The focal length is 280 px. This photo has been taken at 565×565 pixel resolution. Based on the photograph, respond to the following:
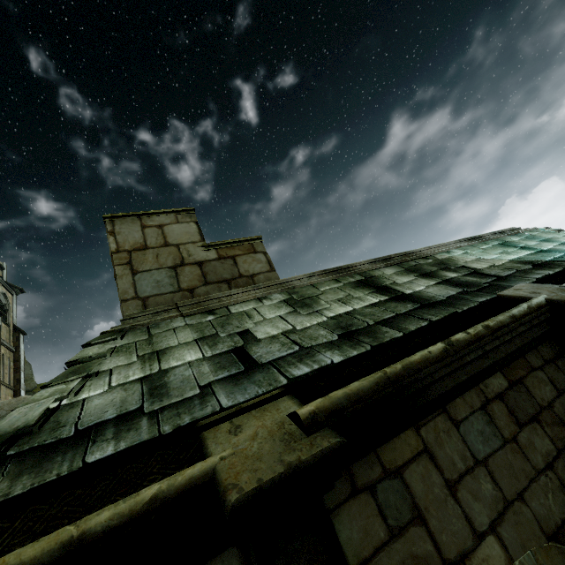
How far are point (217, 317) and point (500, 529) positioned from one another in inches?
116

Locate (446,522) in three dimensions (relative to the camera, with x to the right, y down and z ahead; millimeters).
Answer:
(1081, 1582, 1864)

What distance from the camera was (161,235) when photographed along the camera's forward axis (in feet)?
14.2

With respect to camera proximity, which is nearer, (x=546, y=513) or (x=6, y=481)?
(x=6, y=481)

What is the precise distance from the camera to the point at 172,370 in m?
2.49

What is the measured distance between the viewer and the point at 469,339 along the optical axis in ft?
8.07

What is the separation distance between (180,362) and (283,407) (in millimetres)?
1105

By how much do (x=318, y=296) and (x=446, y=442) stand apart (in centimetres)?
212

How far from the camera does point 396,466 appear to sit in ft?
6.48

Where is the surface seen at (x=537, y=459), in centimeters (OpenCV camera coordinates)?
(208, 144, 230)

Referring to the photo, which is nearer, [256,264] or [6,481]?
[6,481]

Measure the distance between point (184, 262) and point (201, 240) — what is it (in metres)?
0.52

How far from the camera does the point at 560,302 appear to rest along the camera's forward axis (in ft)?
9.80

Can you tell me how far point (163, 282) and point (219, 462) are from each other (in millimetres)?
2831

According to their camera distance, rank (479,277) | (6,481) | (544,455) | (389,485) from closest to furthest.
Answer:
(6,481) < (389,485) < (544,455) < (479,277)

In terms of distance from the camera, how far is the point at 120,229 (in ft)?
13.7

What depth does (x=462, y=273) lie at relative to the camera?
4.49m

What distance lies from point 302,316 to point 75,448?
7.49ft

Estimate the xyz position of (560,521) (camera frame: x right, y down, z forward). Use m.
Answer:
(2.04, 1.76, 2.08)

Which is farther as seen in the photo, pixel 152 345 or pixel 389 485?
pixel 152 345

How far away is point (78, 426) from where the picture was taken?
1.92 metres

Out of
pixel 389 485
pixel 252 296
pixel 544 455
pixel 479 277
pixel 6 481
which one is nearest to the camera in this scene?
pixel 6 481

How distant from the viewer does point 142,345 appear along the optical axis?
9.36ft
